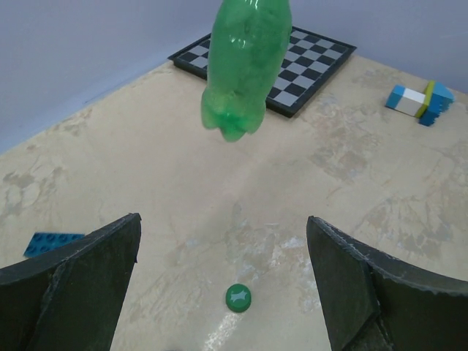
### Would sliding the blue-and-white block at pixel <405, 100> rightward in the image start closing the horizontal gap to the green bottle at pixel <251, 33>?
No

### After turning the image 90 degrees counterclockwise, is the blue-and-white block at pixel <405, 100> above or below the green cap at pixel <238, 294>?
Above

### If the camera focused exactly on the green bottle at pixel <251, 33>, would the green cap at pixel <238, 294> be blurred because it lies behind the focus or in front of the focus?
Behind the focus

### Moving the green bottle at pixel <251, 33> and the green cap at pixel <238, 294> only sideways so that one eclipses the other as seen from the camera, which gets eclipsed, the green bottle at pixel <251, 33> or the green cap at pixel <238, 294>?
The green cap

